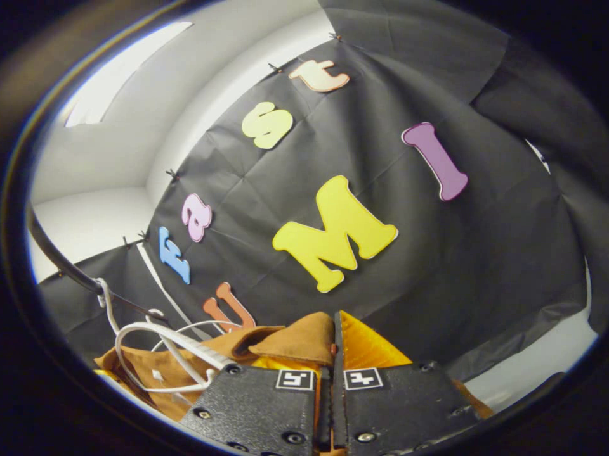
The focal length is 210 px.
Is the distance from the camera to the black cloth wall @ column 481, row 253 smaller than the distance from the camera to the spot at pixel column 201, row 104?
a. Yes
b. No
a
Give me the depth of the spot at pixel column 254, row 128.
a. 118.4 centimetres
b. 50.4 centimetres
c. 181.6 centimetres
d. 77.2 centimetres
d
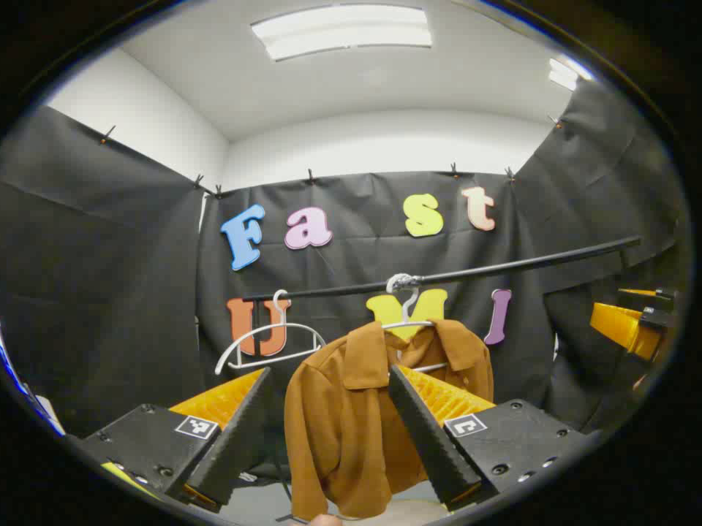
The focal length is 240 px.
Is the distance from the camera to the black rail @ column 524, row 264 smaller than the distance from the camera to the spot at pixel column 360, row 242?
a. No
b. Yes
b
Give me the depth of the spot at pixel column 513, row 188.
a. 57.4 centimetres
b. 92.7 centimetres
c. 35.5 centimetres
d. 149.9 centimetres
b
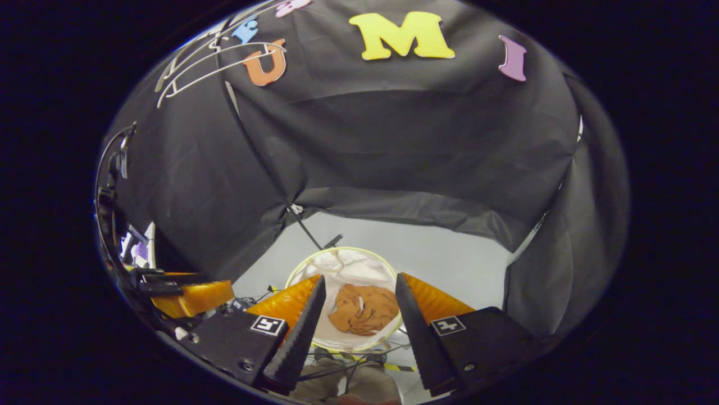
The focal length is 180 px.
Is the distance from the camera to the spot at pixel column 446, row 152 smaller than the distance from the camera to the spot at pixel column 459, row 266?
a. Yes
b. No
a
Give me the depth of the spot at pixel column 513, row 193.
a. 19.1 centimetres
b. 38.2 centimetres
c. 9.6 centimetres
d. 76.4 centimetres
d
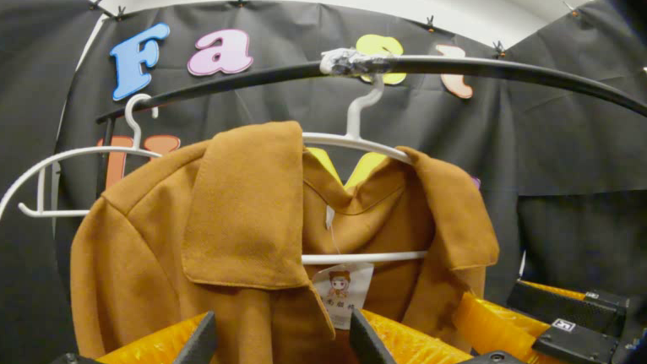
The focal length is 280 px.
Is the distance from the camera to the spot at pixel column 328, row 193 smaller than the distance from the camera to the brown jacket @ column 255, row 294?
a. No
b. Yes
a
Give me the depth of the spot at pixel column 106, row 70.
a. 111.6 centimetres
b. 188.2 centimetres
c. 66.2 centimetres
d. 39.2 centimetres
c
